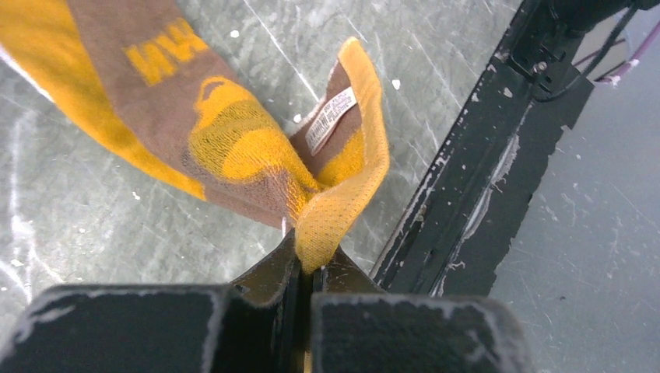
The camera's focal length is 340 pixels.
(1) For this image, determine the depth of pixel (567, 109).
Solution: 375 millimeters.
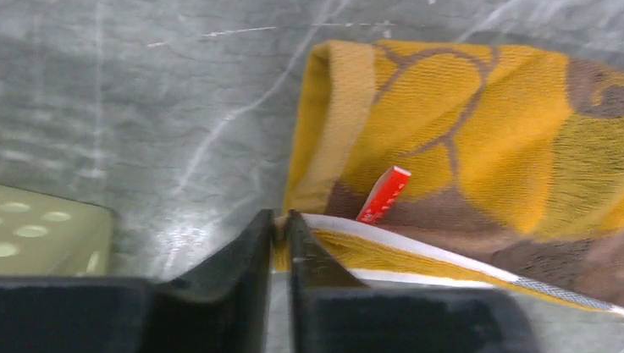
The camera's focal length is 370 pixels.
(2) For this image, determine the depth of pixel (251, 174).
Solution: 161 millimeters.
